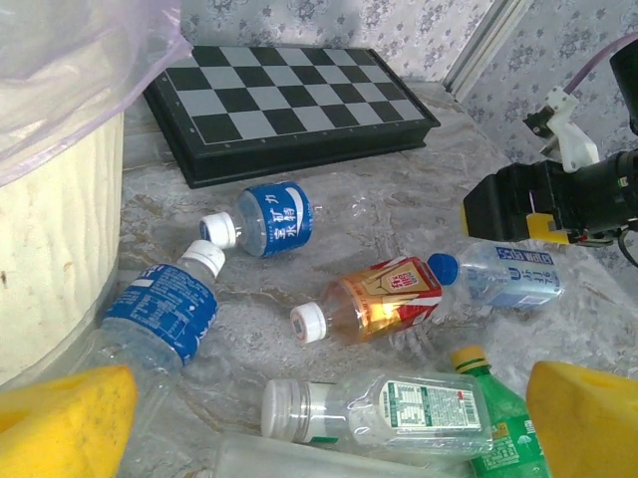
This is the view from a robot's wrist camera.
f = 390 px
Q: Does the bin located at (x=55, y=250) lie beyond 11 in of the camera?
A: no
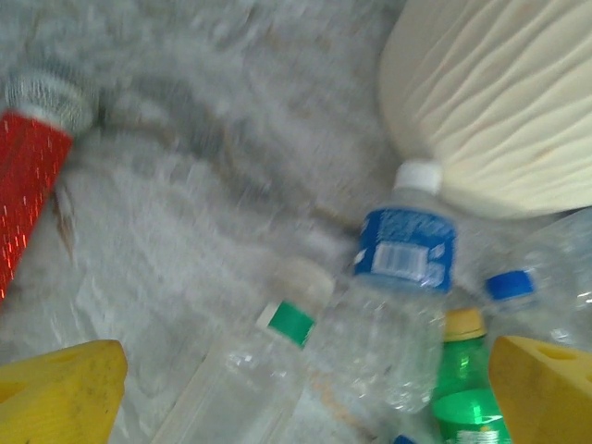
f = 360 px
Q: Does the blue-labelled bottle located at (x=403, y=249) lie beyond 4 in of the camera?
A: yes
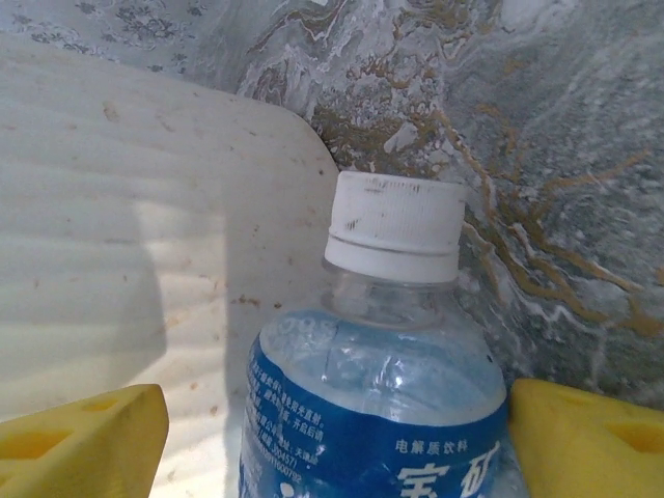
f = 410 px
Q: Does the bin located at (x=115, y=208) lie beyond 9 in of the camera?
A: no
